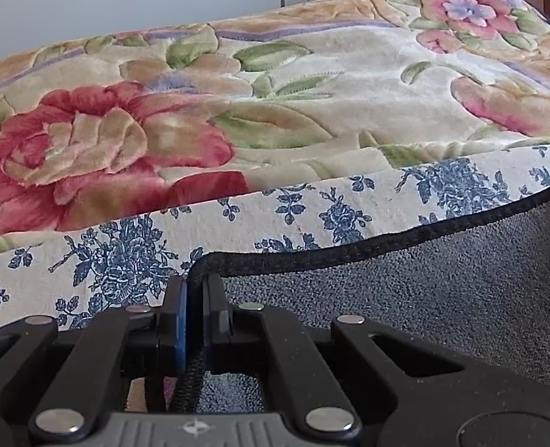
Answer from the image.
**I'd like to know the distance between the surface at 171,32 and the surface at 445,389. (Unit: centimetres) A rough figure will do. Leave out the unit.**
61

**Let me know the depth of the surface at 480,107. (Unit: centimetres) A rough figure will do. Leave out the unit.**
44

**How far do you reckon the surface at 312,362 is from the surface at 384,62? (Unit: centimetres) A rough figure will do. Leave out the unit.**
51

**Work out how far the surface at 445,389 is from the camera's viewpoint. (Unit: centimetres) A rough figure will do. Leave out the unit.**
7

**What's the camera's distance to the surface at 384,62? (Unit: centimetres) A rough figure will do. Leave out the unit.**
53

